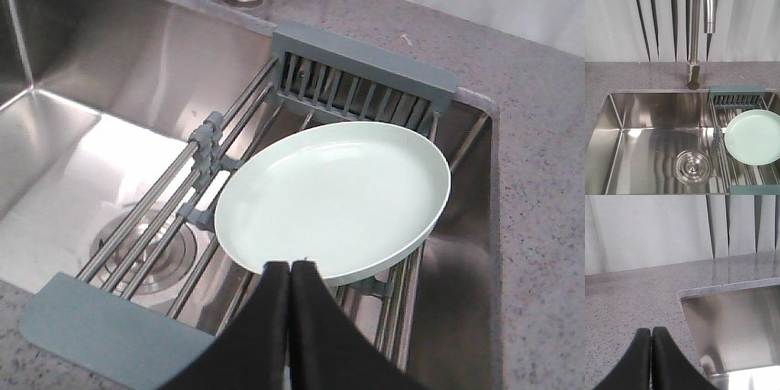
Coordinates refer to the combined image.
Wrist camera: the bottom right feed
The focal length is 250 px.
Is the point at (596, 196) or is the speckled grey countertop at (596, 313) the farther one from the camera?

point at (596, 196)

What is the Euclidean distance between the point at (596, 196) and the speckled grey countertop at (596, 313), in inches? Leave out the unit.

13.6

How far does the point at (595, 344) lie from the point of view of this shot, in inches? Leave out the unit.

15.3

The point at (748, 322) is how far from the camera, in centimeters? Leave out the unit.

55.8

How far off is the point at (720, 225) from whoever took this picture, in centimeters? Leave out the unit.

71.5

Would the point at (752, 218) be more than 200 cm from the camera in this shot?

No.

